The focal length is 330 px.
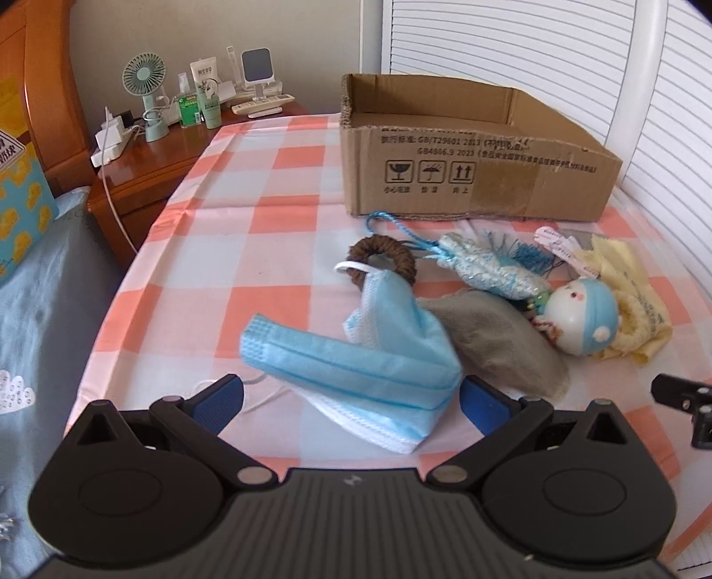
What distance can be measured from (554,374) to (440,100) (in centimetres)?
40.4

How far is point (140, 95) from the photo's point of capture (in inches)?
20.09

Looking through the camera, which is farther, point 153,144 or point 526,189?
point 153,144

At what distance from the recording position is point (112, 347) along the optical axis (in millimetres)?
181

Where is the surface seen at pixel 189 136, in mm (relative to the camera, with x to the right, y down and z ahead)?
(-339, -340, 572)

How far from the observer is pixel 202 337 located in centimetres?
19.2

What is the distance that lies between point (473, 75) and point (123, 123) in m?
0.837

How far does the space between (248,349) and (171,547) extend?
94 mm

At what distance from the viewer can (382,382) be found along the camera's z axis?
120mm

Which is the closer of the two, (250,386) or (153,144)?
(250,386)

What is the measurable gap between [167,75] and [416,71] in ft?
2.236

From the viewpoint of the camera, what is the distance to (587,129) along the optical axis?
0.404 metres

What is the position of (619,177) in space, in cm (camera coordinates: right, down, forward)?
(40.8, -18.6, 35.6)

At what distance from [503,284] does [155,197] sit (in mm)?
575

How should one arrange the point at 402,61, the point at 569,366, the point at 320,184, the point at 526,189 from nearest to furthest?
the point at 569,366 < the point at 526,189 < the point at 320,184 < the point at 402,61

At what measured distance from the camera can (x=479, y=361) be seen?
0.500 ft

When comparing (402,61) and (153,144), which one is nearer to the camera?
(153,144)

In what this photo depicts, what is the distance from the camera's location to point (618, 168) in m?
0.210

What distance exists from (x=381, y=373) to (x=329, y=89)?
1.035 m

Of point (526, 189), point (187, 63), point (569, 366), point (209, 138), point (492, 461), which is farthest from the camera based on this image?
point (187, 63)

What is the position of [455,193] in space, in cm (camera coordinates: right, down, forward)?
(8.2, -8.3, 24.3)

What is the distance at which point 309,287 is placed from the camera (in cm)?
21.8

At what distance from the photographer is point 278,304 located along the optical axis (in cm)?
20.9
